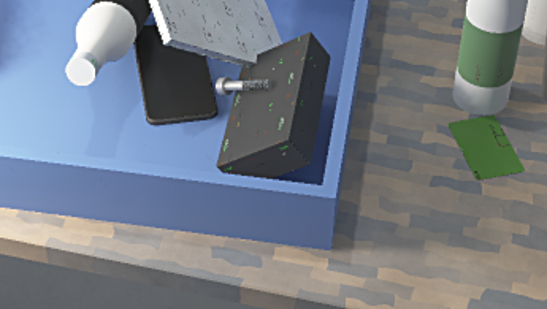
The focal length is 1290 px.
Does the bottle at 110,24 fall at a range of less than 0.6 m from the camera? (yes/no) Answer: No.
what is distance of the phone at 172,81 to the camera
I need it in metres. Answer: 1.40 m.
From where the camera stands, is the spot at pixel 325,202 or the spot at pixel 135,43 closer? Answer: The spot at pixel 325,202.
